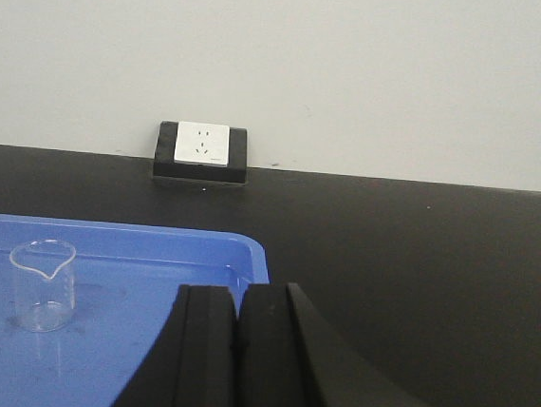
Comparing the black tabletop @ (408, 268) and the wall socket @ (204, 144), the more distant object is the wall socket.
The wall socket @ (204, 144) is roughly 9 cm across.
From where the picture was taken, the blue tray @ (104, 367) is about 36 cm away.
